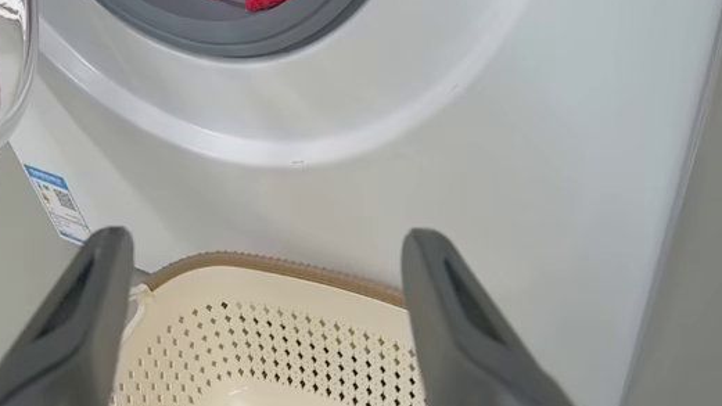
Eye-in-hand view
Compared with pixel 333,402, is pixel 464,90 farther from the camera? no
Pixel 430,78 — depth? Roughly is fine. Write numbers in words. three hundred eighty-eight millimetres
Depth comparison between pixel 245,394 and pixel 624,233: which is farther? pixel 245,394
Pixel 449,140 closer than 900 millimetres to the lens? yes
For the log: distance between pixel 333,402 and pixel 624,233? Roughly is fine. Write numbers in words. two hundred ninety-five millimetres
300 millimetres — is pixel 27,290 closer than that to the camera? no
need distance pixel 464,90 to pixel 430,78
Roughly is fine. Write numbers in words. twenty-nine millimetres
